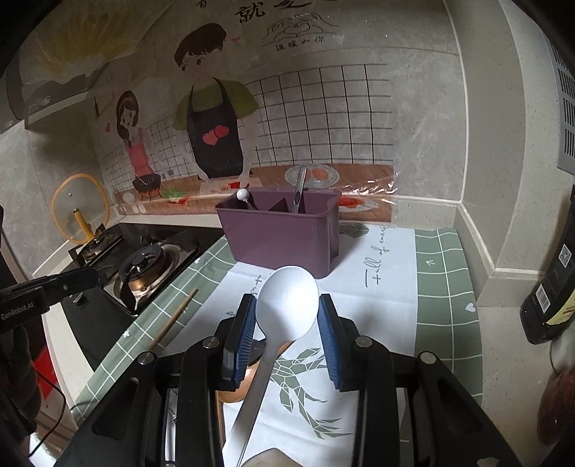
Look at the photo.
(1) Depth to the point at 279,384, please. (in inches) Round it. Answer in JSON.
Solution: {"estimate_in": 8}
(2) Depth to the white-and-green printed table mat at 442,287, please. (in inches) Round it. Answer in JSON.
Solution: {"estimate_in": 10}
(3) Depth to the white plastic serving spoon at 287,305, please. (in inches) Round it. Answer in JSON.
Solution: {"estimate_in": 5}
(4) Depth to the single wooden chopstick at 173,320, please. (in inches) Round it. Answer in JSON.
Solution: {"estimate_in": 11}
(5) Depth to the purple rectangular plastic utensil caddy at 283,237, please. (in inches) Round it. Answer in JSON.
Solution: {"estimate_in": 12}
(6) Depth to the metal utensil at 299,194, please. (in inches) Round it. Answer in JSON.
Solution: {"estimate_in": 13}
